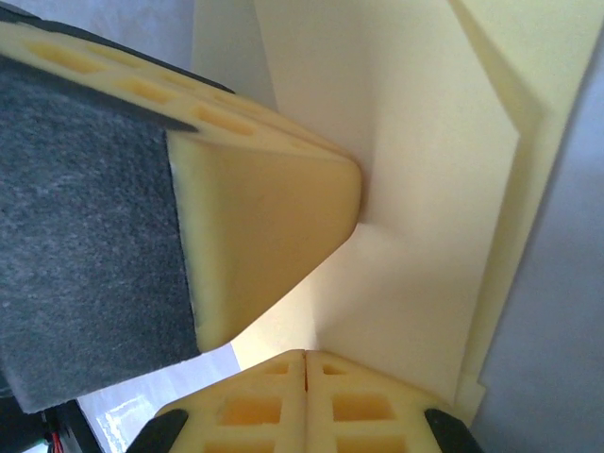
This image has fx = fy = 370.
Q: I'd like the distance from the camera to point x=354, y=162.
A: 71 mm.
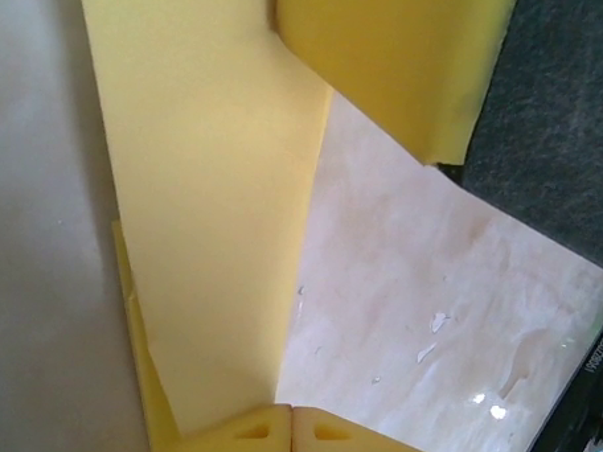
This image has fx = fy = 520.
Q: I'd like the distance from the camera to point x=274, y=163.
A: 92 mm.
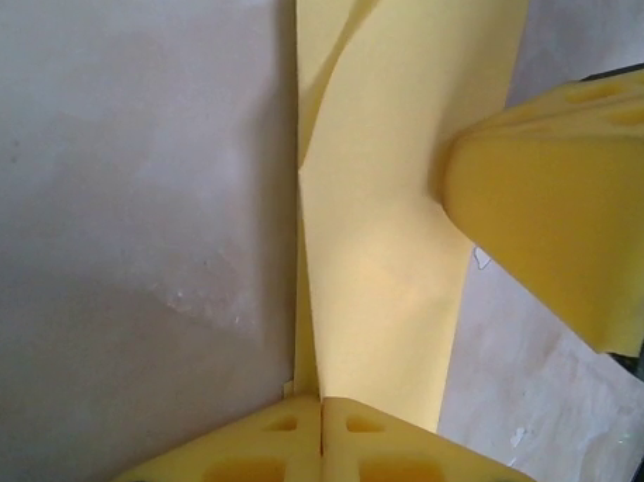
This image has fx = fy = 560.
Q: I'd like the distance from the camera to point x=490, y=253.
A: 92 mm.
